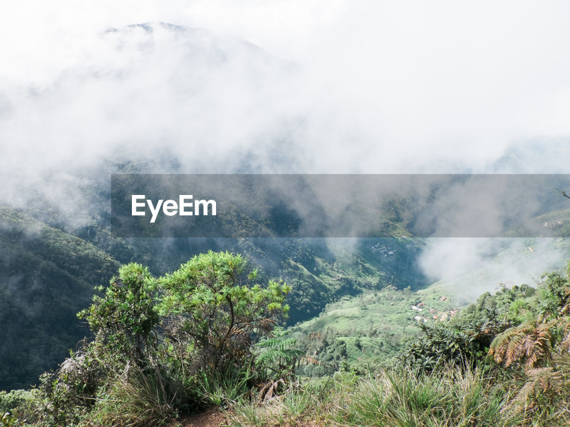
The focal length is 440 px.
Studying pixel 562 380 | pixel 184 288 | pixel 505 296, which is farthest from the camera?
pixel 505 296

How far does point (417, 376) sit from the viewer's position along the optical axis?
5.17 meters

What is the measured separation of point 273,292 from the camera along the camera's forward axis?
5.57 m

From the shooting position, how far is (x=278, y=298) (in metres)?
5.66

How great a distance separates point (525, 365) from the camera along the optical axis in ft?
17.9

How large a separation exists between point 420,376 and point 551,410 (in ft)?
3.97

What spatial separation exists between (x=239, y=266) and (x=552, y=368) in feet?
11.5

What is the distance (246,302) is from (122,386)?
69.8 inches

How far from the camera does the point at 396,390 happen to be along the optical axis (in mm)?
3811

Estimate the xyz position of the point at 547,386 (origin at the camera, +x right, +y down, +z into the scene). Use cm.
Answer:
(247, 166, 453)

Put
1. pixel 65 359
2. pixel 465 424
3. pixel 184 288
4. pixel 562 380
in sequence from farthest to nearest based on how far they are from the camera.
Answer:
pixel 65 359 > pixel 184 288 > pixel 562 380 > pixel 465 424

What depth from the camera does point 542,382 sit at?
4575mm

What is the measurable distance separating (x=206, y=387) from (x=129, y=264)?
1914 mm

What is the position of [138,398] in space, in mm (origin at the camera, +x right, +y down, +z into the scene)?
(-1678, 2108, 4907)

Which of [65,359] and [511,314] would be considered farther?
[511,314]

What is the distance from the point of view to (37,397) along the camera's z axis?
8196 mm

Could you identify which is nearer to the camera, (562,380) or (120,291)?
(562,380)

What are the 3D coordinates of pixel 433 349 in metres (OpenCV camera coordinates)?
(2.13, 2.00, 6.78)

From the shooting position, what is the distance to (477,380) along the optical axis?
3.98 m

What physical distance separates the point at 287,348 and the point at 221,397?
1065mm

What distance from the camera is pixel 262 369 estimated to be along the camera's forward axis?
224 inches

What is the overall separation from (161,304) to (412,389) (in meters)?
3.00

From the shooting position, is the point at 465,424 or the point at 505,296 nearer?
the point at 465,424
